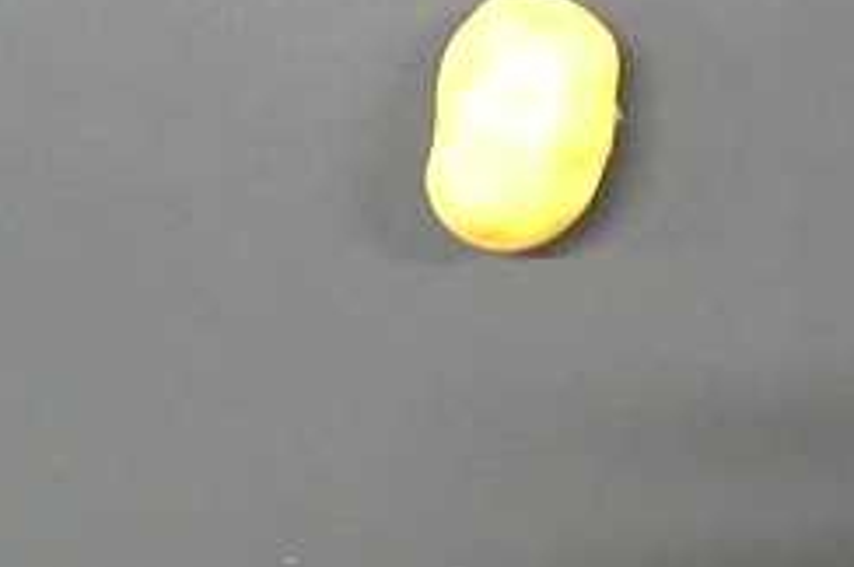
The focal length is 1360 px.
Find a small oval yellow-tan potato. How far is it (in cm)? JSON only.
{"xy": [533, 64], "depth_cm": 47.2}
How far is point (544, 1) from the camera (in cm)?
48.6
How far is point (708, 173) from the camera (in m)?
0.521
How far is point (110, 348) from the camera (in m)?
0.539
